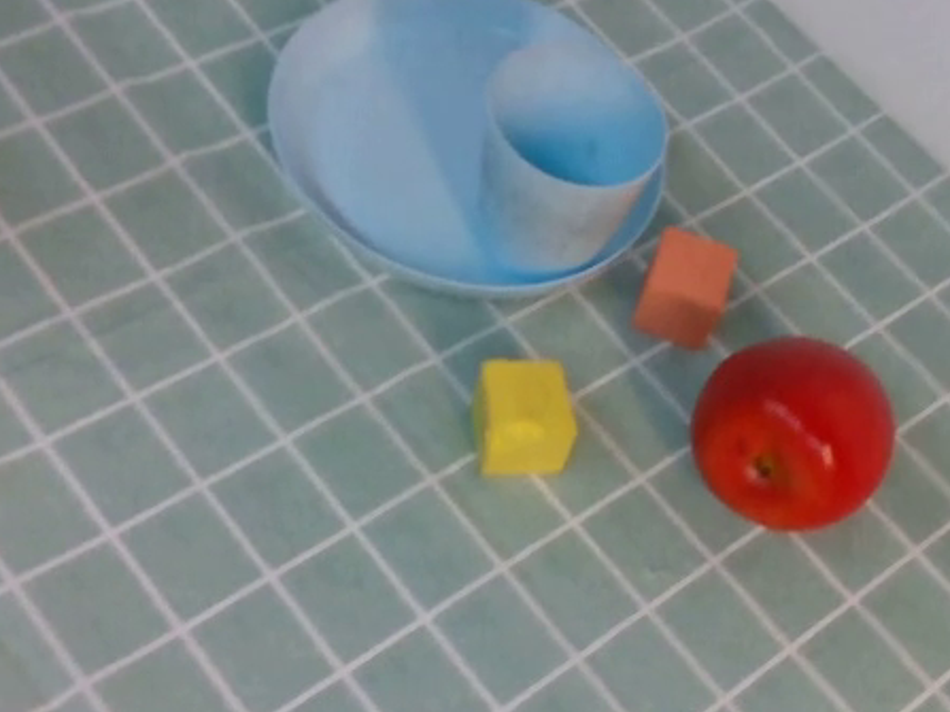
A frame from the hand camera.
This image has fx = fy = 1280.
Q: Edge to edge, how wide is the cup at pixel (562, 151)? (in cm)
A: About 7.8 cm.
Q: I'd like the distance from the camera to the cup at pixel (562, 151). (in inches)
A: It's roughly 23.2 in from the lens.
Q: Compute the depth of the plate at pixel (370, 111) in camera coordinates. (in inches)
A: That's 24.3 in.
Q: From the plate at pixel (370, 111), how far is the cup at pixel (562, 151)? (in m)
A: It comes to 0.098 m.
